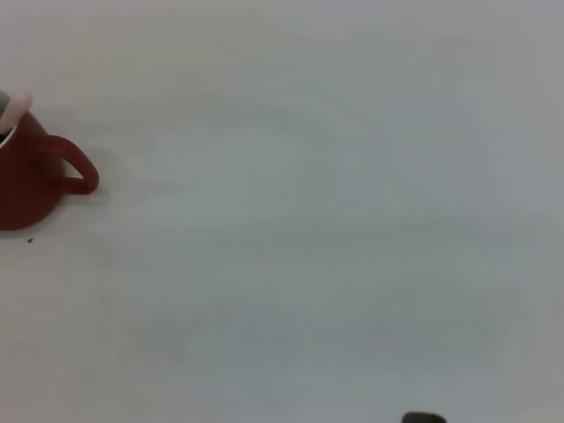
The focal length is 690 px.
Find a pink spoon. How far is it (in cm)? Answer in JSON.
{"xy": [19, 104], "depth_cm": 51.4}
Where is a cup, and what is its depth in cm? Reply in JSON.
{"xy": [9, 187], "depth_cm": 52.9}
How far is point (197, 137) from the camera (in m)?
0.611
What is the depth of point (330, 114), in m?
0.616
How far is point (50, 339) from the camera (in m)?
0.522
